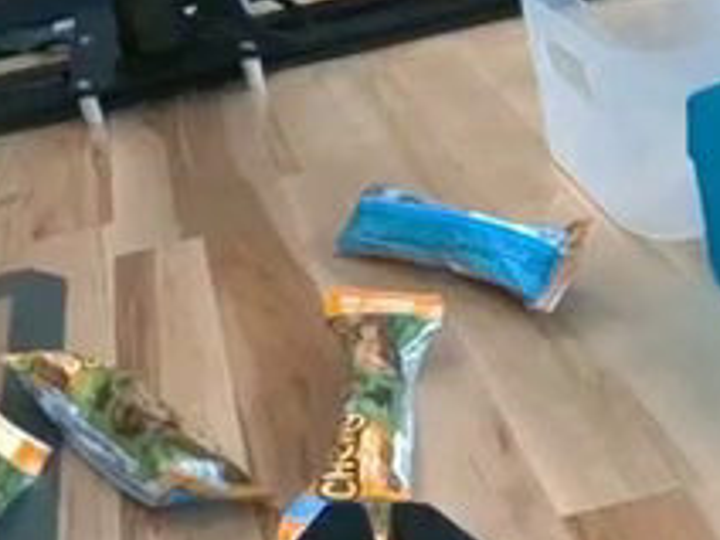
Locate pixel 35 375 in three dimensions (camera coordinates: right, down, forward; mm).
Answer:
(-120, 39, 398)

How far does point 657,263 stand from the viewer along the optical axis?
0.446 metres

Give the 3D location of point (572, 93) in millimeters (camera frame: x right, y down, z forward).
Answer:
(89, -74, 485)

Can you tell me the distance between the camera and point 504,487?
0.339m

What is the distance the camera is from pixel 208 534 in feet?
1.109

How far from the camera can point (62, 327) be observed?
471 millimetres

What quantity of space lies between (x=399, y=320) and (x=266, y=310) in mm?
83

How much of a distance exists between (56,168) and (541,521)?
417 mm

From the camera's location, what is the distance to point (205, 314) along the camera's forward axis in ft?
1.523

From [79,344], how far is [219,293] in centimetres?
6.4

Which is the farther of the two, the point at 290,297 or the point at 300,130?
the point at 300,130

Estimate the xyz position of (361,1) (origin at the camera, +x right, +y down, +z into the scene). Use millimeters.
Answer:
(-1, -187, 791)

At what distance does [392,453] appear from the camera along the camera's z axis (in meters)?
0.336

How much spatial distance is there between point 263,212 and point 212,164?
82 mm

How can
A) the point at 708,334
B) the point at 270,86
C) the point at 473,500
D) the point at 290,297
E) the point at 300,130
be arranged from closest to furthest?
the point at 473,500, the point at 708,334, the point at 290,297, the point at 300,130, the point at 270,86

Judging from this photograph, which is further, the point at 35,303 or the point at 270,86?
the point at 270,86

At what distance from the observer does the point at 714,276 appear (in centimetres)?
43.0

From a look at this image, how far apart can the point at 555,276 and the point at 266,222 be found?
0.170 m

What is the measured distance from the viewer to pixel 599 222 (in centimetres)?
48.3

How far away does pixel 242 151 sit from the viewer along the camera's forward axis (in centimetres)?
61.8

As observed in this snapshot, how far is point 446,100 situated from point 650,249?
0.211 m

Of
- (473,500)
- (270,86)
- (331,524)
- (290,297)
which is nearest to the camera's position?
(331,524)

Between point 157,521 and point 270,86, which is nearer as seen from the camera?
point 157,521
